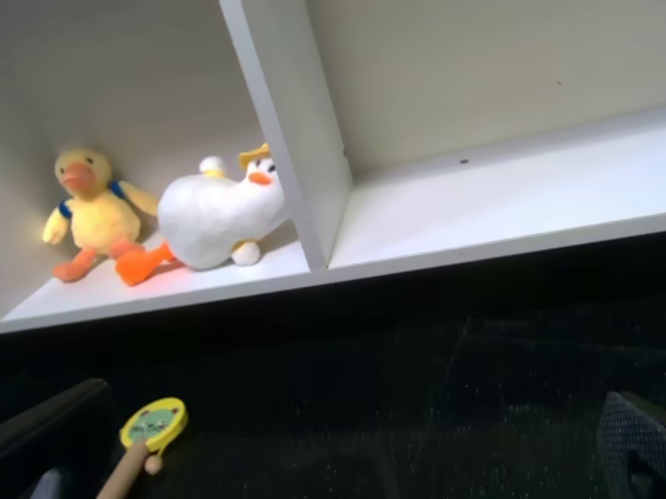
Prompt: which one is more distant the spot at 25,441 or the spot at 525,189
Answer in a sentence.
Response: As for the spot at 25,441 and the spot at 525,189, the farther away is the spot at 525,189.

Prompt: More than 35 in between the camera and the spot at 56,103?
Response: No.

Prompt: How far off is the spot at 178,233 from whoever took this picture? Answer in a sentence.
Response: The spot at 178,233 lies at roughly 13.9 in from the camera.

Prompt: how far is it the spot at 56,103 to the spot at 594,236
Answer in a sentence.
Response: The 3D distance between the spot at 56,103 and the spot at 594,236 comes to 19.5 in.

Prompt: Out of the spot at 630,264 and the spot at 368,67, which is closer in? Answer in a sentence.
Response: Looking at the spot at 630,264 and the spot at 368,67, what sits nearer the lens is the spot at 630,264.

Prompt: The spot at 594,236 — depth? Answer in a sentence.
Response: The distance from the camera to the spot at 594,236 is 11.0 in.

